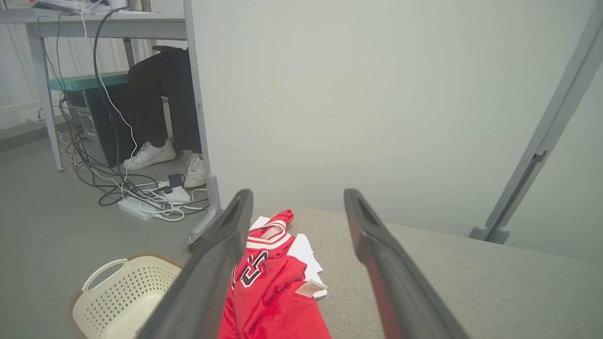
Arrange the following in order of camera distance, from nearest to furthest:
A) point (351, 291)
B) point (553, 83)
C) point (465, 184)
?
point (351, 291) < point (553, 83) < point (465, 184)

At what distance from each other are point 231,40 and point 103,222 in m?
0.974

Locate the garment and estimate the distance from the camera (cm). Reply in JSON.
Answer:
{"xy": [271, 287], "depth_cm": 27.0}

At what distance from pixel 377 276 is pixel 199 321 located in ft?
0.166

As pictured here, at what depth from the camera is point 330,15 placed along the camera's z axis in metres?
0.574

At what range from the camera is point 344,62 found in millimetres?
616

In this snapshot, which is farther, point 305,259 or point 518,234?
point 518,234

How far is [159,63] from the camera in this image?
122.9cm

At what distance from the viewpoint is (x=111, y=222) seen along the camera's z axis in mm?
1011

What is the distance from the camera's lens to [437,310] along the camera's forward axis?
0.054m

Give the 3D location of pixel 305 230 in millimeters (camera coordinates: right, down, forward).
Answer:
(9, 100, 464)

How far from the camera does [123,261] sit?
63.5 cm

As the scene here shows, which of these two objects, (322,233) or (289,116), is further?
(289,116)

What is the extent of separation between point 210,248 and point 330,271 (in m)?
0.328

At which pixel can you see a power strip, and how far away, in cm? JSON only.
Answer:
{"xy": [142, 200], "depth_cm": 112.2}

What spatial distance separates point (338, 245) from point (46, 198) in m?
1.553

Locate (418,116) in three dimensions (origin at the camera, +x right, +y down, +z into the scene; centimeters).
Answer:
(31.9, -17.4, 62.9)

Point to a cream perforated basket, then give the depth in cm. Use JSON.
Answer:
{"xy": [125, 292], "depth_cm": 63.4}

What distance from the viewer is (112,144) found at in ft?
4.488

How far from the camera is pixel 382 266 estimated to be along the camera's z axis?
0.224 feet
